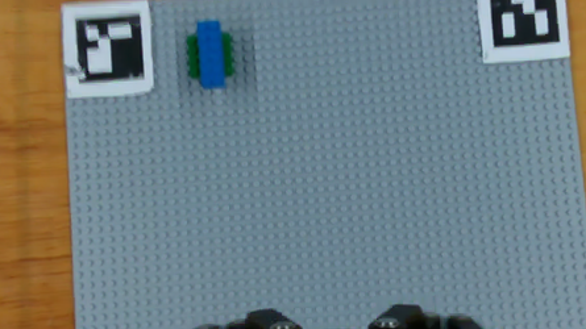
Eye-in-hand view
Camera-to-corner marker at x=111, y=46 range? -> roughly 46.8 cm
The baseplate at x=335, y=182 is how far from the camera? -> roughly 44.5 cm
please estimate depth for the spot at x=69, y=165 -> roughly 46.6 cm
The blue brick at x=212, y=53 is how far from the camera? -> roughly 44.1 cm
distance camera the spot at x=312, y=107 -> roughly 45.1 cm
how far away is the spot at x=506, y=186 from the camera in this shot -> roughly 43.3 cm
